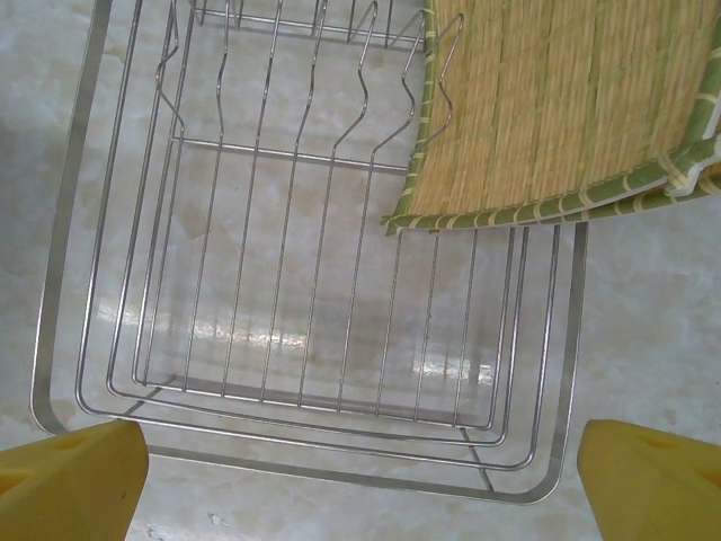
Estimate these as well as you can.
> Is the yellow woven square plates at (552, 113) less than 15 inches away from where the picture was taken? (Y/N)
Y
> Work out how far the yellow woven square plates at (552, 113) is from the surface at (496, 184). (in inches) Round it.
2 inches
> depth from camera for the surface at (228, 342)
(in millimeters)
365 millimeters
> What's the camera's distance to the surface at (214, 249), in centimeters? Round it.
37 centimeters
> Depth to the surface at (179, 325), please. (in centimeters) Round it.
37 centimeters
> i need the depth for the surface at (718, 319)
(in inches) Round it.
15 inches
